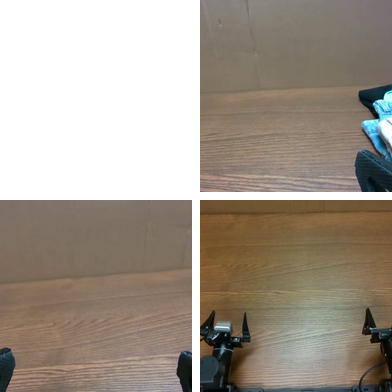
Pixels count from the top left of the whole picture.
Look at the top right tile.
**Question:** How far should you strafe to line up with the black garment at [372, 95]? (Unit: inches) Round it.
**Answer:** I'd say 10 in to the right.

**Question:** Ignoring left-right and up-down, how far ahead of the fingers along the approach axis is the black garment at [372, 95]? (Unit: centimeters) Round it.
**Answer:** 35 cm forward.

